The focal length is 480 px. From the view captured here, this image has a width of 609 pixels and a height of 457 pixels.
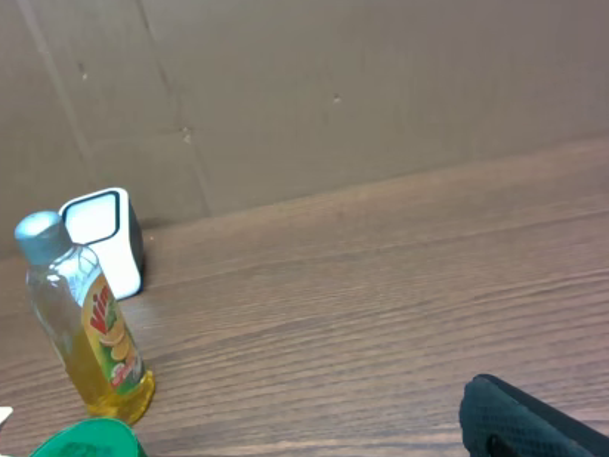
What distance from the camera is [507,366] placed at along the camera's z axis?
330 millimetres

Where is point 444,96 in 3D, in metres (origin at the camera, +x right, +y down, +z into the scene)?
(0.159, -0.153, 0.582)

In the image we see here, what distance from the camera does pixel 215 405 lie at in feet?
1.127

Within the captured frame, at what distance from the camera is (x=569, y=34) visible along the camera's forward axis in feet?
1.819

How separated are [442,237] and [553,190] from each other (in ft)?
0.434

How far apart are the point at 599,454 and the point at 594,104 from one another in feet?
2.025

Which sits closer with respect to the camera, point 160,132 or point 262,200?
point 160,132

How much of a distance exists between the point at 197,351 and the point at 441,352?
193 mm

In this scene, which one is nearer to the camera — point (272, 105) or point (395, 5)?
point (395, 5)

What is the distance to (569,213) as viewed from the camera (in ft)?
1.564

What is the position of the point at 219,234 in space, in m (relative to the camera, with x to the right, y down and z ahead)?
(-0.108, 0.007, 0.593)

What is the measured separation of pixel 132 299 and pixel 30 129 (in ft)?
0.947

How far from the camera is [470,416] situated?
9.8cm

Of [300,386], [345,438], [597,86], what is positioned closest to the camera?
[345,438]

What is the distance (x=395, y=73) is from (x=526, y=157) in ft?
0.606

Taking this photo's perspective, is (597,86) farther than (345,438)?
Yes

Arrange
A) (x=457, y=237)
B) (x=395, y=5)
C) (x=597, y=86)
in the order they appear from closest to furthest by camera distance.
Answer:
(x=457, y=237), (x=395, y=5), (x=597, y=86)

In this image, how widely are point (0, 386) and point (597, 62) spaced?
69.8cm

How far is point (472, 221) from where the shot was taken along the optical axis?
1.643ft

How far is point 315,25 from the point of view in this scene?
54.0cm

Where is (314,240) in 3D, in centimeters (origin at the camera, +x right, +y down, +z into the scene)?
(0.8, 1.3, 52.9)

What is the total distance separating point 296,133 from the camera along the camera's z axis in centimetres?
59.8

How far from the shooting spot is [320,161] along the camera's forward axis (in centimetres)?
61.6
